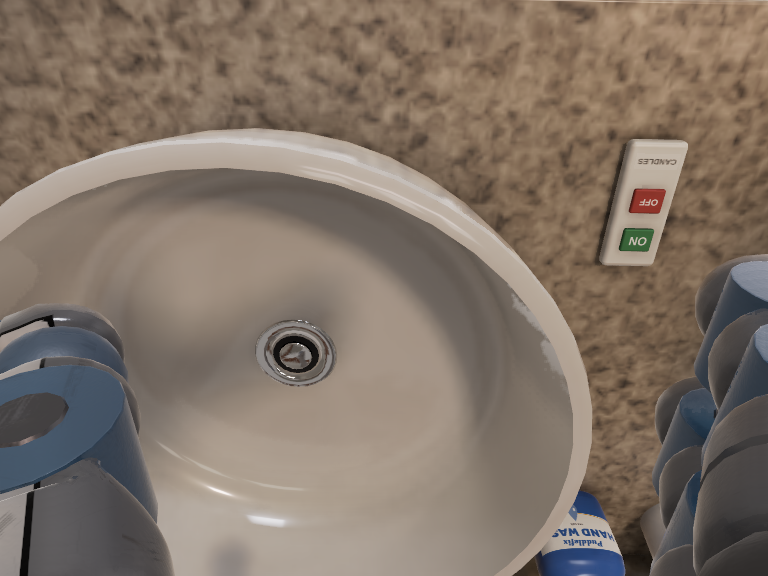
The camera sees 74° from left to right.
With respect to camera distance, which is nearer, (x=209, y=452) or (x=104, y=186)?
(x=104, y=186)

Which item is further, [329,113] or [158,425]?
[158,425]

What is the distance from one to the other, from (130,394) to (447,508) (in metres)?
0.392

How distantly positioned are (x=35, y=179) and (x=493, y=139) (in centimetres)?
33.4

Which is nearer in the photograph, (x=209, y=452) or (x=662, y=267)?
(x=662, y=267)

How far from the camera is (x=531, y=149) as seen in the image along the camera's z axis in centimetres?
35.8

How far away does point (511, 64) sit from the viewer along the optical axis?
33.2 centimetres

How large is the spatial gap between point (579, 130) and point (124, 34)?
30.8 cm

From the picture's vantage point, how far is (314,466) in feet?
1.558

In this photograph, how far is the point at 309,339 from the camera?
0.412 meters

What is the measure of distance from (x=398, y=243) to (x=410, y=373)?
120 mm

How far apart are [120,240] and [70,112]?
0.093 m

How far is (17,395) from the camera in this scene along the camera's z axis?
78 mm

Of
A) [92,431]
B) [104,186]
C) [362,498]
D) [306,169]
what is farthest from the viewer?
[362,498]

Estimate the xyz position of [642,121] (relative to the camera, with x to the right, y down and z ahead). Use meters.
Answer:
(0.177, -0.114, 0.348)

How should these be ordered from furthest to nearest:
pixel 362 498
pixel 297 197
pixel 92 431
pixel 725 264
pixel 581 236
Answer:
pixel 362 498 > pixel 581 236 > pixel 297 197 > pixel 725 264 > pixel 92 431

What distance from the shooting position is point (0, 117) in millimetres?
352

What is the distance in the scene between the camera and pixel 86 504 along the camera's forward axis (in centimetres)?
6.2

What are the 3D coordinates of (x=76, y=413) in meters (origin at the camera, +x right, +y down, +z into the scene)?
(-0.045, 0.018, 0.075)

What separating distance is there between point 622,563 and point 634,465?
9.2 cm

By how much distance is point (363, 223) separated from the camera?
35.7 centimetres

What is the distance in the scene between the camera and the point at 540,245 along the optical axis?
1.291 ft

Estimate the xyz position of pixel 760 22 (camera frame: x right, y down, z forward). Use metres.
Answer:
(0.236, -0.167, 0.319)
